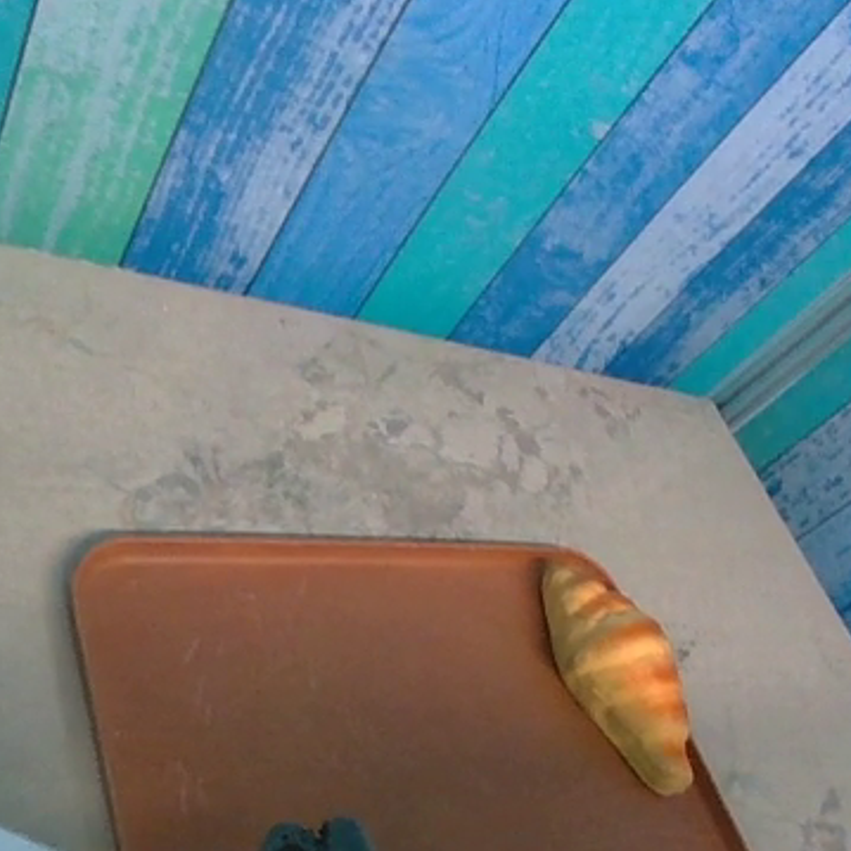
Question: Width of the croissant at (617,672) please.
Answer: The croissant at (617,672) is roughly 0.067 m across.

Question: Which of the two, the tray at (352,738) or the croissant at (617,672), is further from the camera?
Answer: For the tray at (352,738) versus the croissant at (617,672), the deeper object is the croissant.

Question: length the croissant at (617,672) please
Answer: Measured end to end, the croissant at (617,672) is approximately 0.134 m.

